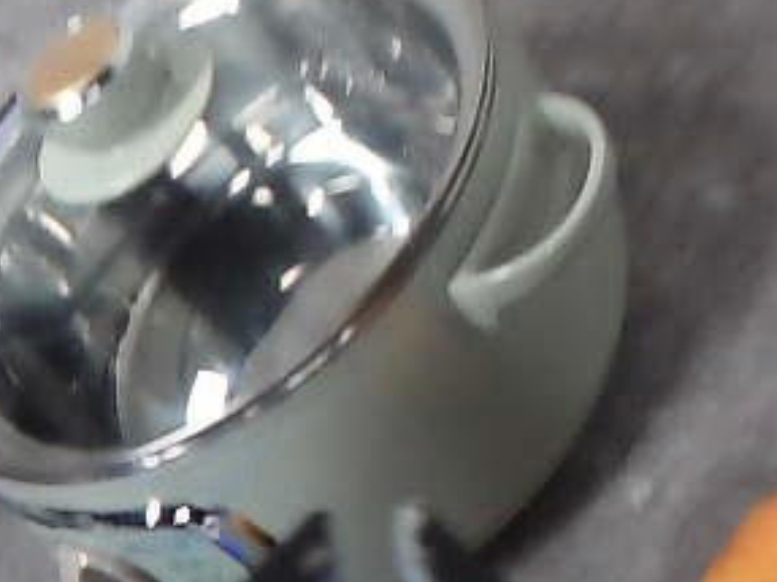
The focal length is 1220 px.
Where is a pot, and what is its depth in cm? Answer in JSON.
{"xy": [274, 261], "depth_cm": 51.8}
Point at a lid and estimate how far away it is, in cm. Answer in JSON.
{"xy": [226, 158], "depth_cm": 50.0}
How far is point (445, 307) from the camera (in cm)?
35.1
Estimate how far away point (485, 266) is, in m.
0.35
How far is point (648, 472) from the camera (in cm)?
42.2
